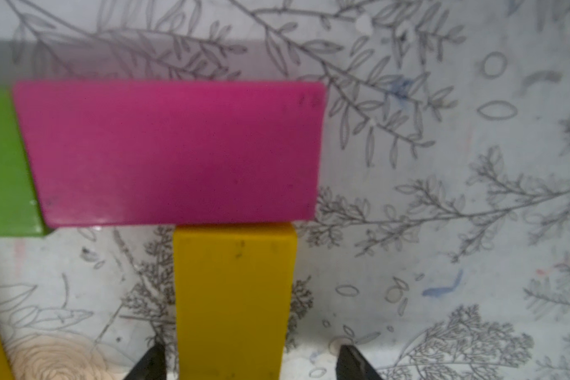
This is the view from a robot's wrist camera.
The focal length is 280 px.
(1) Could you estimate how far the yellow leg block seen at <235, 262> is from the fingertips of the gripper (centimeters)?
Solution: 4.5 cm
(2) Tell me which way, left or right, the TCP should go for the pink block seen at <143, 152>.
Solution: left
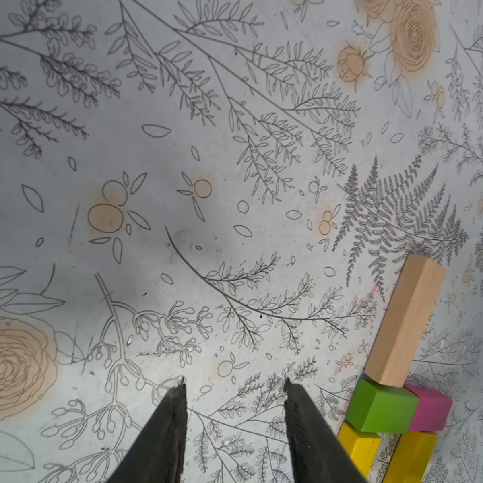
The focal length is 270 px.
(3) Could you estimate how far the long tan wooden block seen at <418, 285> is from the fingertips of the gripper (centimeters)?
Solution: 15.9 cm
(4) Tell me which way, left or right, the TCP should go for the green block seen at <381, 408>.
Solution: right
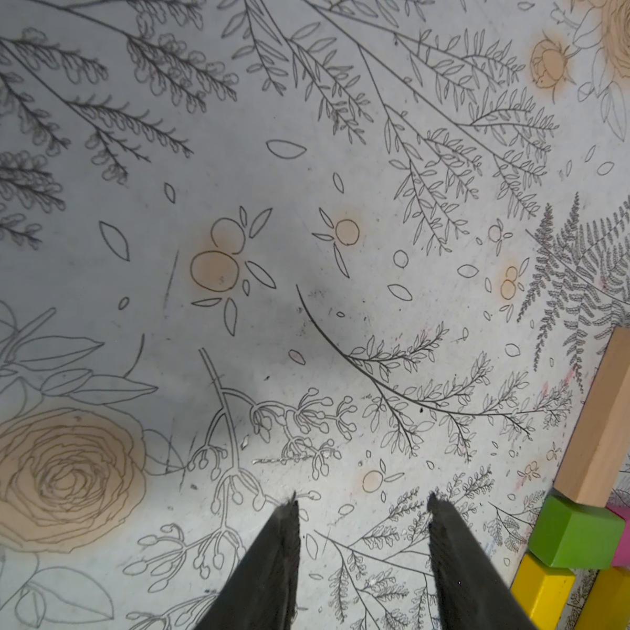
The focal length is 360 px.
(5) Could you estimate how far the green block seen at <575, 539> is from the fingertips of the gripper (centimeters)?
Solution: 15.5 cm
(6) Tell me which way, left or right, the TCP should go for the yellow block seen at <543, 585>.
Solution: right
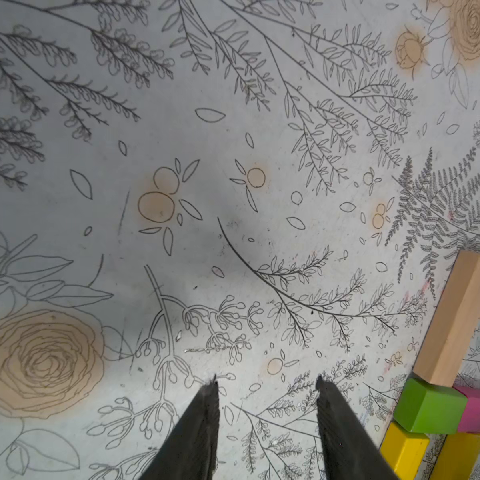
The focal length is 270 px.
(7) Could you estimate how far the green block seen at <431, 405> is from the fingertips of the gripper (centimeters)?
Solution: 15.6 cm
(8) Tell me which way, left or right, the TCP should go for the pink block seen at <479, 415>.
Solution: right
